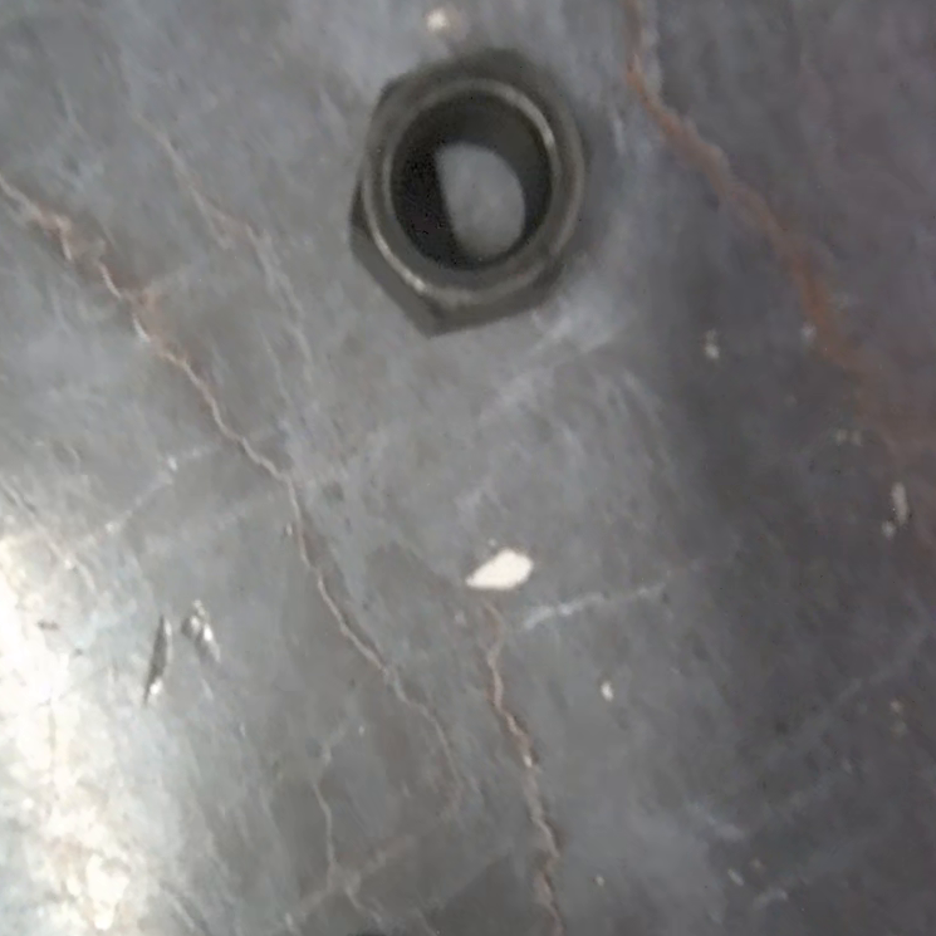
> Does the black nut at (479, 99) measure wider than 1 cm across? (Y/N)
Y
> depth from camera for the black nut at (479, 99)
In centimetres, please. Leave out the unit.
7.8
